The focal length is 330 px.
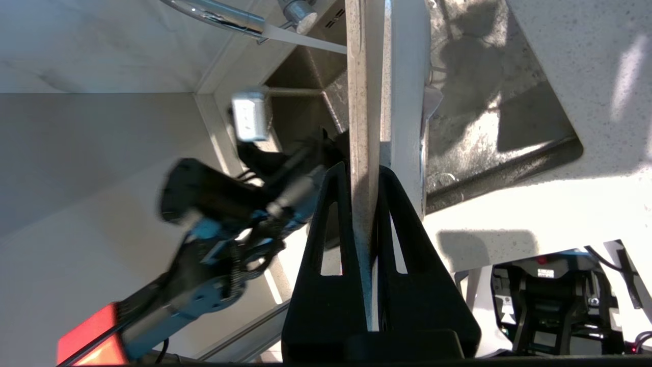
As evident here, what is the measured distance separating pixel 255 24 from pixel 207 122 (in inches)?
25.40

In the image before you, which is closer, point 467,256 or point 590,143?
point 590,143

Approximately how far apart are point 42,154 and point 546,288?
1351 millimetres

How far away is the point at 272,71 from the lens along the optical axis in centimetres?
73.7

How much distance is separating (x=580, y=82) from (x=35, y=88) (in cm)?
94.8

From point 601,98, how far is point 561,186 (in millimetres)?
104

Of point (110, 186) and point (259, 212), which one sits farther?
point (110, 186)

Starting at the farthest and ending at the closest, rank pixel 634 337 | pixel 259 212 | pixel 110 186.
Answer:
pixel 634 337 → pixel 110 186 → pixel 259 212

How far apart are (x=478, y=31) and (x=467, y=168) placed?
26.2 centimetres

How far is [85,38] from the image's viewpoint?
1.999 ft

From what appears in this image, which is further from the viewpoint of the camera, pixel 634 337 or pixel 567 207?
pixel 634 337

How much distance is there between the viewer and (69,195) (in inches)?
25.73

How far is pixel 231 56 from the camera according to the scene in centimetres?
81.4

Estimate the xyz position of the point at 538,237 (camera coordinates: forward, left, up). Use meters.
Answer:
(0.420, -0.273, -0.067)

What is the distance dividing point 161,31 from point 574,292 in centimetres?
126.8

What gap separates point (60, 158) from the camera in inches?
26.34

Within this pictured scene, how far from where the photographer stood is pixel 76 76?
0.69 meters

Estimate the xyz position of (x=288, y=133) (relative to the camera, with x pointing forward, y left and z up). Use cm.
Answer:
(82.1, 9.6, 12.9)

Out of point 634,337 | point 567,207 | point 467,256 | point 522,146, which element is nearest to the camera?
point 567,207

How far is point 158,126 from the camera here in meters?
0.85

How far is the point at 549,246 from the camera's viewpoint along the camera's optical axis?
16.27 inches

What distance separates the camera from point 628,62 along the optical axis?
1.093ft

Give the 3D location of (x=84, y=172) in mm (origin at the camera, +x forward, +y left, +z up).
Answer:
(689, 514, 28)
